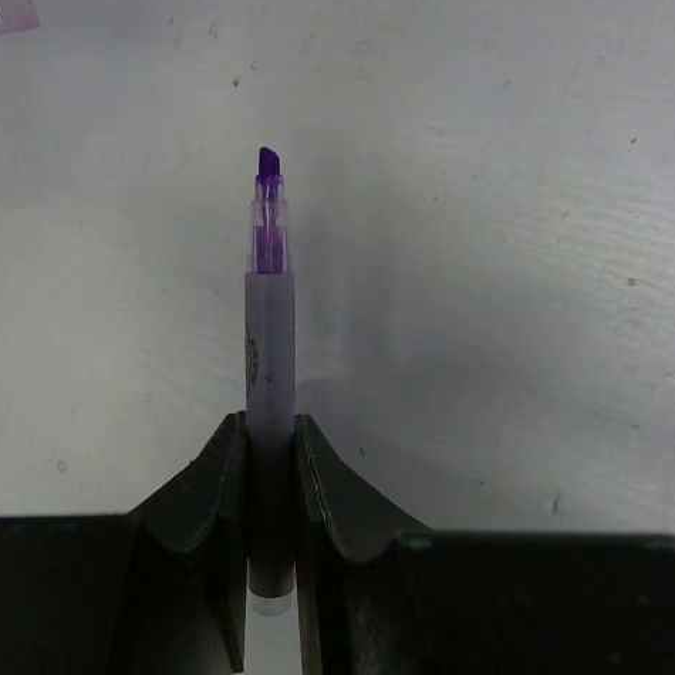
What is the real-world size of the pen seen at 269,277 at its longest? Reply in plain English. The true length of the pen seen at 269,277, not its pixel size, is 10.7 centimeters.
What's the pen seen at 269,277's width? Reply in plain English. From the image, the width of the pen seen at 269,277 is estimated at 1.1 centimeters.
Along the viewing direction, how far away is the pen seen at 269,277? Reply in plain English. The pen seen at 269,277 has a depth from the camera of 12.0 centimeters.
